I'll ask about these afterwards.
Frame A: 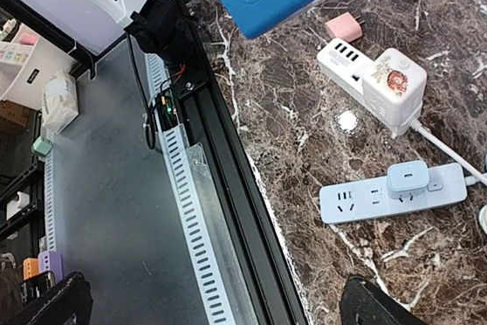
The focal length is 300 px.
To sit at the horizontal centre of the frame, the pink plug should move left.
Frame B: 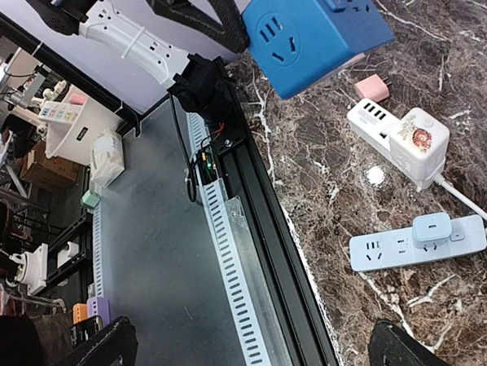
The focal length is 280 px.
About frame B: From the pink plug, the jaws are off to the left as seen in the photo.
